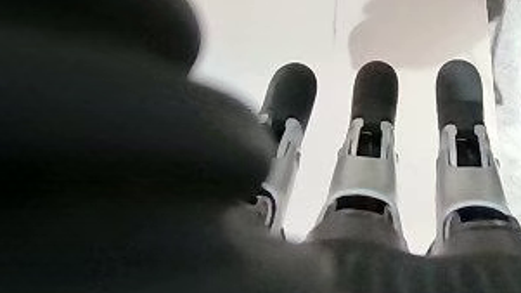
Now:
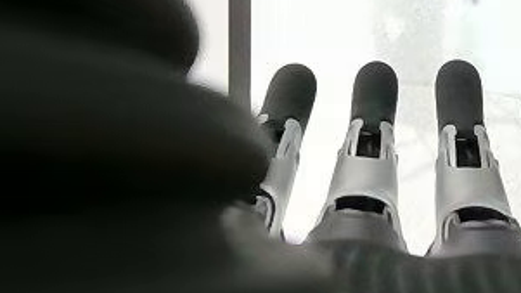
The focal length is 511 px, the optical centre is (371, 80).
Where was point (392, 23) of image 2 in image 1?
out of view
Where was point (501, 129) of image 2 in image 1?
out of view
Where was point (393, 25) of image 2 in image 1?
out of view
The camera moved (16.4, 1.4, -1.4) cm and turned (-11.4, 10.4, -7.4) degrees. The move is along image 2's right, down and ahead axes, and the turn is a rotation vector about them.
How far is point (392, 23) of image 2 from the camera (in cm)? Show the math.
In image 1: out of view, so can't triangulate
Depth by eye ~ 55.2 cm
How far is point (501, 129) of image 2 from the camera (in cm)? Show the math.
In image 1: out of view, so can't triangulate
Depth by eye ~ 55.1 cm
